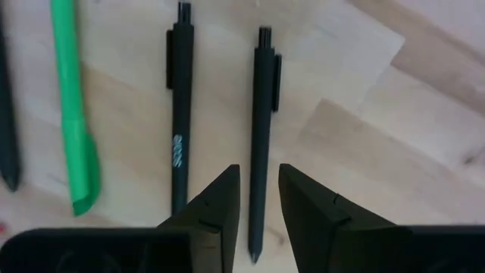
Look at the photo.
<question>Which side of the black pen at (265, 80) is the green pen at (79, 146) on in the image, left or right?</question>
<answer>Left.</answer>
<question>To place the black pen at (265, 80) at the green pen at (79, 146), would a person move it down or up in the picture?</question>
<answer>Down.</answer>
